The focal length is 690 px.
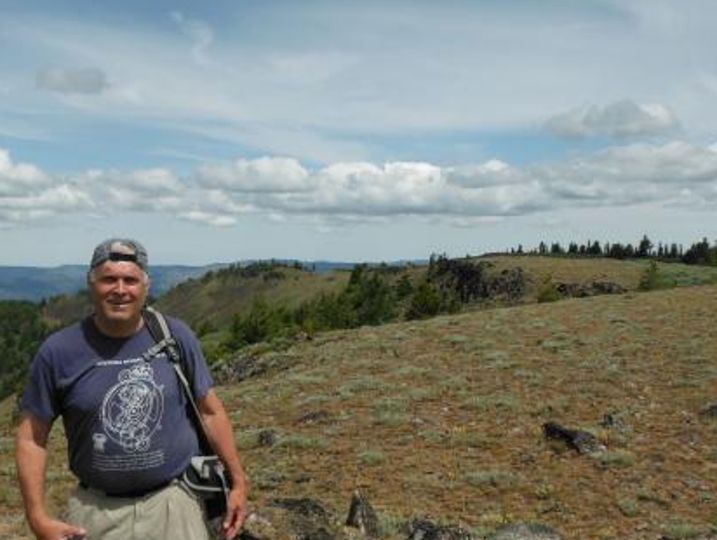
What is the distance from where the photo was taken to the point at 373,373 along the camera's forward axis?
28679 mm

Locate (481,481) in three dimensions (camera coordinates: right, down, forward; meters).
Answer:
(2.58, 4.46, 14.13)

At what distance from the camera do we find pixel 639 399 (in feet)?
67.8

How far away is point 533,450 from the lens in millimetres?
16167

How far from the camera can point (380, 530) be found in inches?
349

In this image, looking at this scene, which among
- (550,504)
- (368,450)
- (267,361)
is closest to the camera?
(550,504)

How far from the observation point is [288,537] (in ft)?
24.7

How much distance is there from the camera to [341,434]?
18.9 m

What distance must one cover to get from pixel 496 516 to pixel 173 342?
27.7 ft

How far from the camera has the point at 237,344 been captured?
2777 inches

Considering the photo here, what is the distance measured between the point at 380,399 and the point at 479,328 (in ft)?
58.2

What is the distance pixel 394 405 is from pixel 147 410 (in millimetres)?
17322

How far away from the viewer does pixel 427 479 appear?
1444cm

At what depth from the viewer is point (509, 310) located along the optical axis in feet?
158

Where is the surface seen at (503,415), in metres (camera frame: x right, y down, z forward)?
(4.27, 4.29, 19.85)

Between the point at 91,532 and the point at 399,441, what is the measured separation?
13.3 meters

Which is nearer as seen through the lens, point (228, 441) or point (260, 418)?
point (228, 441)

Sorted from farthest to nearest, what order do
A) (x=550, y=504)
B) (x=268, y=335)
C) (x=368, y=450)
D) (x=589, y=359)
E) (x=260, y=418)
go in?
(x=268, y=335), (x=589, y=359), (x=260, y=418), (x=368, y=450), (x=550, y=504)

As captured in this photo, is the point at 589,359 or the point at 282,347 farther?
the point at 282,347

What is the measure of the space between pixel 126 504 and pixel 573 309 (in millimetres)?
44082

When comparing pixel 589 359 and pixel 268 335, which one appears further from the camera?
pixel 268 335

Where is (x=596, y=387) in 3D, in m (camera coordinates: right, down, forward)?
(8.02, 3.99, 22.73)

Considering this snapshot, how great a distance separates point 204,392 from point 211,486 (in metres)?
0.81
